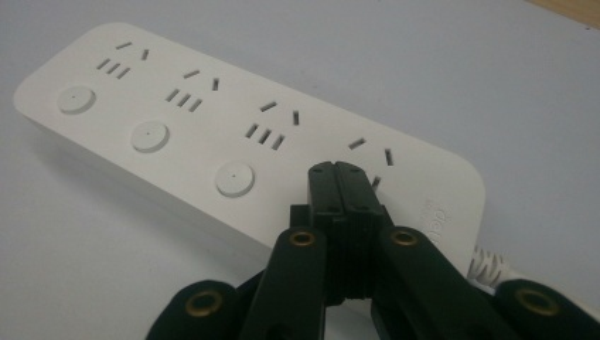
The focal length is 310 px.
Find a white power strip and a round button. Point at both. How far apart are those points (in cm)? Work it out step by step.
White power strip: at (203, 132), depth: about 12.7 cm
Round button: at (150, 132), depth: about 12.5 cm
Gap across the image: about 2.1 cm
Depth gap = 12.7 - 12.5 = 0.2 cm
Straight-line distance = sqrt(gap across the image^2 + depth gap^2) = sqrt(2.1^2 + 0.2^2) = 2.1 cm
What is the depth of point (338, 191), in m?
0.083
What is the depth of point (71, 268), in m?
0.131
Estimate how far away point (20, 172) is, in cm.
15.3
